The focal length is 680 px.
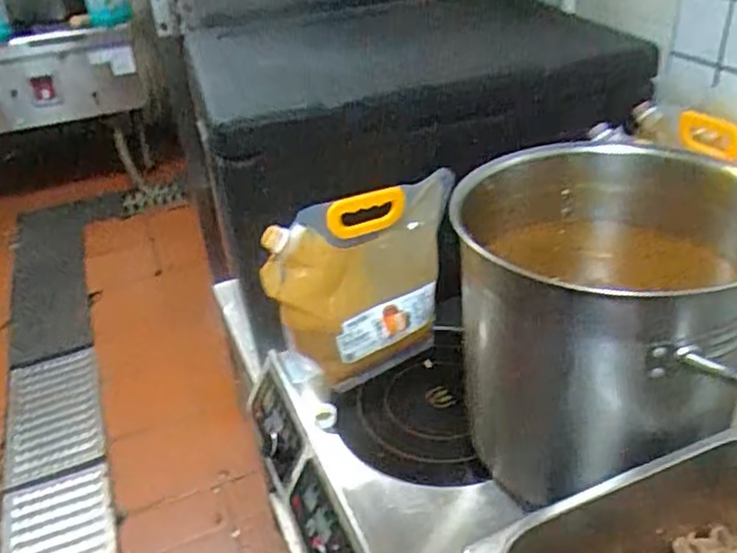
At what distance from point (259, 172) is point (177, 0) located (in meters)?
0.706

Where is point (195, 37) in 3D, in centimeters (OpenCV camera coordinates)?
(-36.1, -49.8, 140.2)

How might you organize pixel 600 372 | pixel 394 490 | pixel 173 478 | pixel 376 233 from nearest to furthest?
pixel 600 372, pixel 394 490, pixel 376 233, pixel 173 478

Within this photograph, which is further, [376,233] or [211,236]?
[211,236]

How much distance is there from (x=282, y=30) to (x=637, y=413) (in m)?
0.852

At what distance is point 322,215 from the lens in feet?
2.752

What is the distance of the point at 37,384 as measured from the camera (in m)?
2.452

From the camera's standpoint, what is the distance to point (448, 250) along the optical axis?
92.3cm

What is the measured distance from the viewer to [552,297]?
1.879 feet

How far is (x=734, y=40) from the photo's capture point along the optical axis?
3.380 feet

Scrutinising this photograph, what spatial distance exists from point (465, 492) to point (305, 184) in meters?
0.414

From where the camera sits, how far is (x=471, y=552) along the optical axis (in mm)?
546

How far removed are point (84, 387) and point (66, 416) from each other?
15.7 cm

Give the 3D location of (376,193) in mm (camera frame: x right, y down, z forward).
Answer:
(10, -102, 834)

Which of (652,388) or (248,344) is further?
(248,344)

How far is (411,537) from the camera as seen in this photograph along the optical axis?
0.771m

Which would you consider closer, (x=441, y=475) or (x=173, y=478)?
(x=441, y=475)

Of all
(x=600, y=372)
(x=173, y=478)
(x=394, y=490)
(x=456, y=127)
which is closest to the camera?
(x=600, y=372)

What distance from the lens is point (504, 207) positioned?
0.798 meters

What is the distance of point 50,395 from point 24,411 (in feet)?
0.350

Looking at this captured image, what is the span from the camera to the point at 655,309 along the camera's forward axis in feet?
1.769

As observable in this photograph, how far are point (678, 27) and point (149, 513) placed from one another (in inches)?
72.65

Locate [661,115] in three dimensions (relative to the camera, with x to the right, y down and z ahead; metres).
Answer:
(0.425, -0.233, 0.990)
